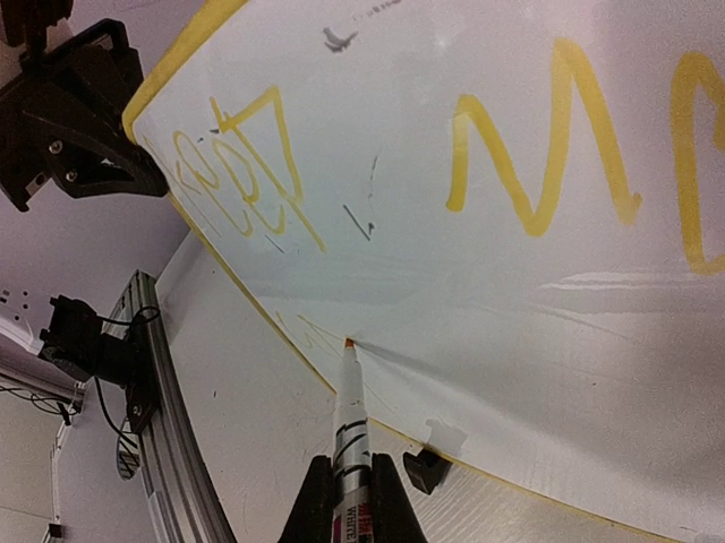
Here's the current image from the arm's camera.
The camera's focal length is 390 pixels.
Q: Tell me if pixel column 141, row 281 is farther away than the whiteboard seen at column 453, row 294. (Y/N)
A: Y
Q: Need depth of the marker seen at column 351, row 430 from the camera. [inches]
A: 3.9 inches
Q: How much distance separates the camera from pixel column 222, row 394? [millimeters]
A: 363 millimeters
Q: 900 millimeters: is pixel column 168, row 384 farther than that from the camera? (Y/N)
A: N
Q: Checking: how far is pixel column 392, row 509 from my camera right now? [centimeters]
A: 6.8 centimeters
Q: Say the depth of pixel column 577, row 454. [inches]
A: 4.1 inches
